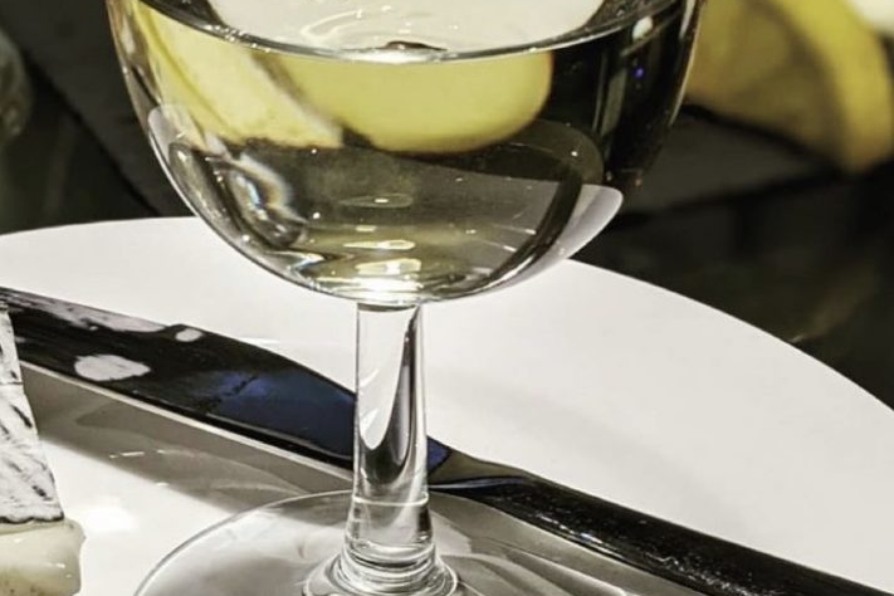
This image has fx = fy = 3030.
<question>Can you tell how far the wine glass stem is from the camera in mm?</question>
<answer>360 millimeters</answer>
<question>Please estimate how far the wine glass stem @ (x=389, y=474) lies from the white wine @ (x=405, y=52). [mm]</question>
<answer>69 millimeters</answer>
